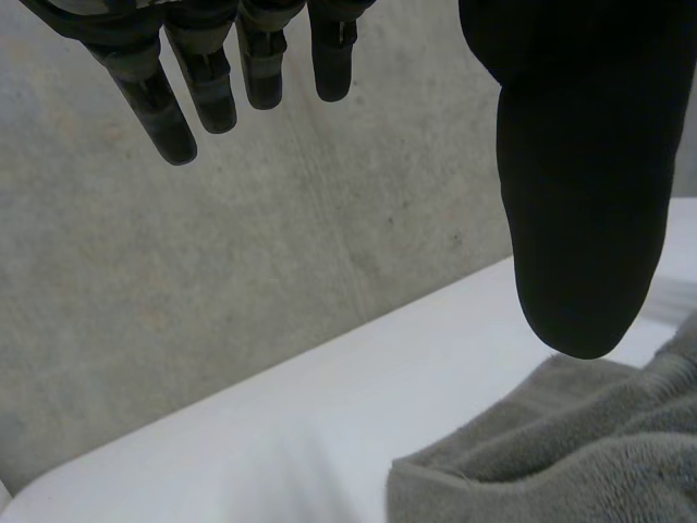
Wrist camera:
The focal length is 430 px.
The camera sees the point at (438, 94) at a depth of 73.4 centimetres.
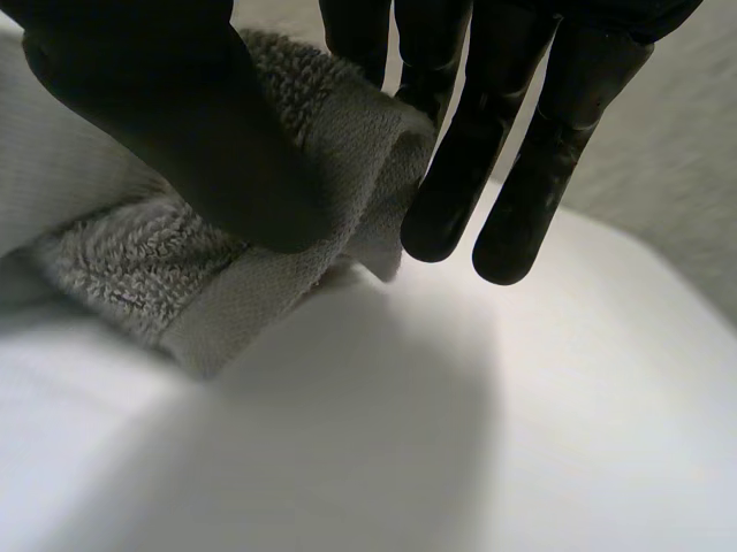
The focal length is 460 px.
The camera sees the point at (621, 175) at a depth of 57.1 centimetres.
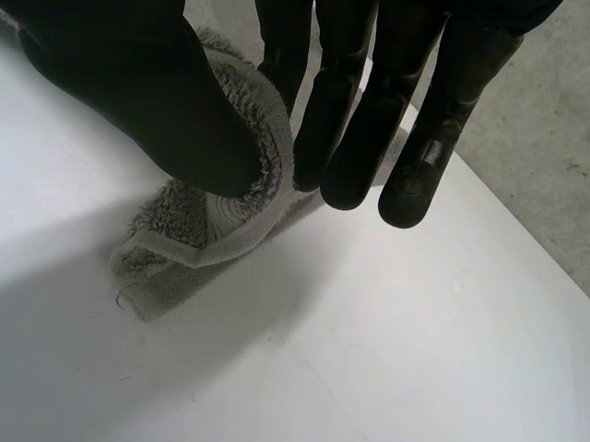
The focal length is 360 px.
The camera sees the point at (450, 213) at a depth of 48.9 centimetres.
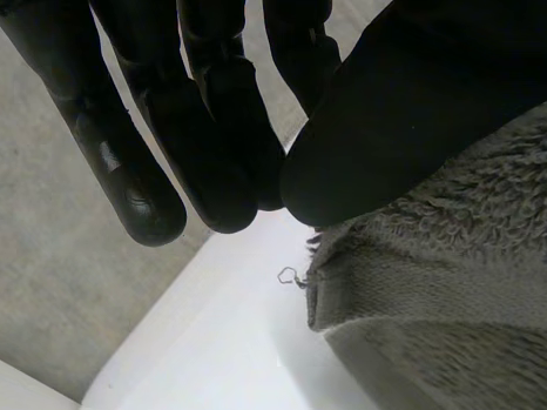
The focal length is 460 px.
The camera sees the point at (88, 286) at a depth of 52.9 centimetres.
